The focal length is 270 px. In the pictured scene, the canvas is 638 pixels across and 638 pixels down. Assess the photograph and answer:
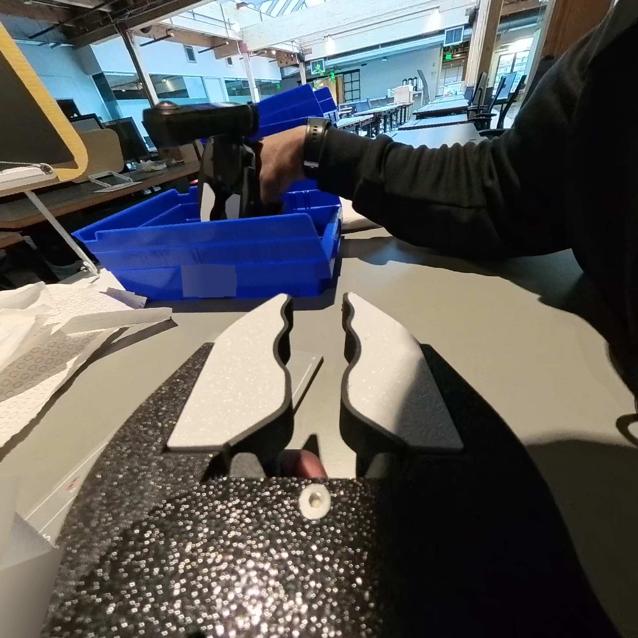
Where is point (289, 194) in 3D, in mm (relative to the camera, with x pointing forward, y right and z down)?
(440, -48, -204)

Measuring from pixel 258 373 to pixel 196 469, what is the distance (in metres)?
0.030

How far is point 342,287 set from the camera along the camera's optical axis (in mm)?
338

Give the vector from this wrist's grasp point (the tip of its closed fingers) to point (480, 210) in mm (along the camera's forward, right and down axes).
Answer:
(163, 185, -113)

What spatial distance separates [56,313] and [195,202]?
0.903 feet

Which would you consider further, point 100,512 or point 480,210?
point 480,210

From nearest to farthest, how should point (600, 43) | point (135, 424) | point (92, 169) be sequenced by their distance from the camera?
1. point (135, 424)
2. point (600, 43)
3. point (92, 169)

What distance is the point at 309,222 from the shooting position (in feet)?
0.853

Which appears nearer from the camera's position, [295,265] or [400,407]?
[400,407]

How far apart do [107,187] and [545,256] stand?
6.801 ft

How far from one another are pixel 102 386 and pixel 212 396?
0.823ft

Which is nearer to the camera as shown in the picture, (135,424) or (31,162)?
(135,424)

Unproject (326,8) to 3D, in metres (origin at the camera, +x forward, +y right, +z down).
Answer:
(4.973, 0.133, -5.763)

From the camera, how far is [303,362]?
239 mm

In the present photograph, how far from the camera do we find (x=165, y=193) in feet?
1.458

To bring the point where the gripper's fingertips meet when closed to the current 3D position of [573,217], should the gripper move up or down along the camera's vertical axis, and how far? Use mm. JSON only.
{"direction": "up", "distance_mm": 82}

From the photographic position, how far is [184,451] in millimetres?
61

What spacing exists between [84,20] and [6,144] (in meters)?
7.922

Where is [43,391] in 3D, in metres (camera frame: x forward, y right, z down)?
(0.241, -0.248, 0.065)

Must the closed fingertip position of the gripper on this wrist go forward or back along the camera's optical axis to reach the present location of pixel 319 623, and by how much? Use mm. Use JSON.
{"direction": "back", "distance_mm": 106}

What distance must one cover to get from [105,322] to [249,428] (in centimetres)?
30.2

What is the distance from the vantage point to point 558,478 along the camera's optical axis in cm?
15.0

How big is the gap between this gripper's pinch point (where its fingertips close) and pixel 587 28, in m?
1.681

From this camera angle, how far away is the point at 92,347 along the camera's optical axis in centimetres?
28.3

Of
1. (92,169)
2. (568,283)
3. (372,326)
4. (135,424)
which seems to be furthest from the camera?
(92,169)

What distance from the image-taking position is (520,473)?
57mm

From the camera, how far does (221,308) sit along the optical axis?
13.16 inches
